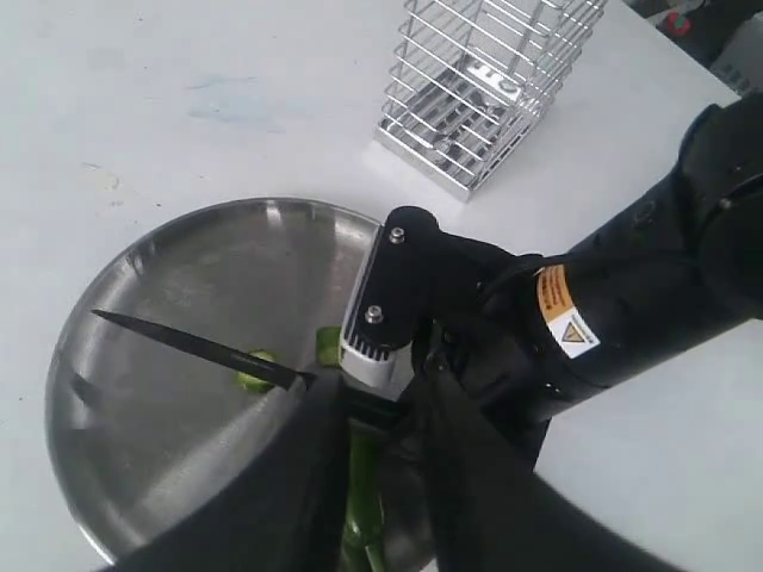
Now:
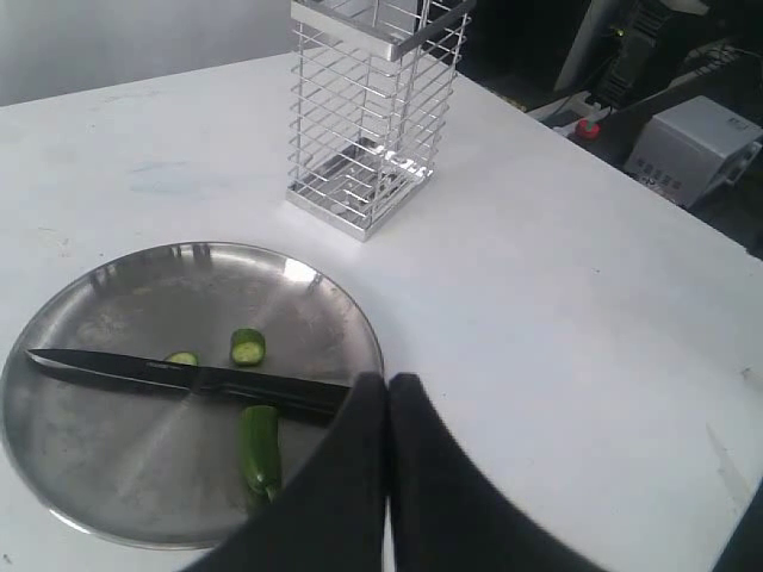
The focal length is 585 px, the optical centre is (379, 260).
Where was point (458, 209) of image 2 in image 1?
[576, 160]
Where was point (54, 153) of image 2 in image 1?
[97, 56]
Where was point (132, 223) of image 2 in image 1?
[194, 162]
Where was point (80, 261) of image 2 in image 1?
[135, 213]
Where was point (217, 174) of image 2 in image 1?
[290, 97]
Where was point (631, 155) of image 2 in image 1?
[720, 57]
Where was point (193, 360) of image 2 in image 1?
[275, 359]
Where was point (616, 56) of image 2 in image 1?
out of view
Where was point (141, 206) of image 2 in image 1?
[203, 139]
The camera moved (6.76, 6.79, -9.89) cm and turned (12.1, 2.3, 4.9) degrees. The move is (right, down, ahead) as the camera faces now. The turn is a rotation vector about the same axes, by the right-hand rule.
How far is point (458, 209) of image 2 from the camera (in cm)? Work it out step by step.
Match in image 1: (576, 160)
Lens distortion: small
Without the rotation = (576, 160) rotated by (-12.1, -2.3, -4.9) degrees = (543, 270)
Shift in x = 543 − 458 = 85 px
Pixels from centre = 543 − 379 = 164 px
Depth = (focal length × move right − pixels from centre × move ahead) / shift = (585 × 6.76 − 164 × (-9.89)) / 85 = (3954.6 − (-1621.96)) / 85 = 5576.56 / 85 = 65.6 cm
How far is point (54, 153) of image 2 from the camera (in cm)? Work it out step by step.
Match in image 1: (97, 56)
Lens distortion: small
Without the rotation = (97, 56) rotated by (-12.1, -2.3, -4.9) degrees = (70, 209)
Shift in y = 209 − 153 = 56 px
Pixels from centre = 209 − 260 = -51 px
Depth = (focal length × move down − pixels from centre × move ahead) / shift = (585 × 6.79 − (-51) × (-9.89)) / 56 = (3972.15 − 504.39) / 56 = 3467.76 / 56 = 61.9 cm
